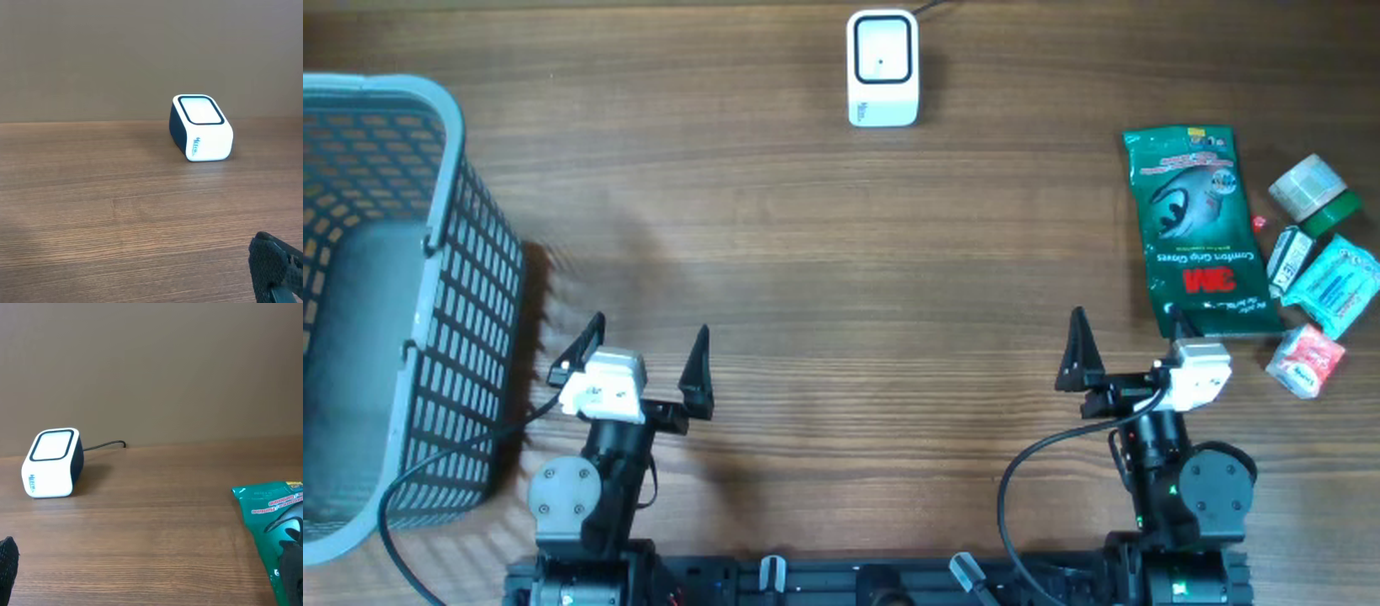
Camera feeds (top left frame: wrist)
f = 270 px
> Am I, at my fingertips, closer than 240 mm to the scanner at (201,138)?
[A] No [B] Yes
[A]
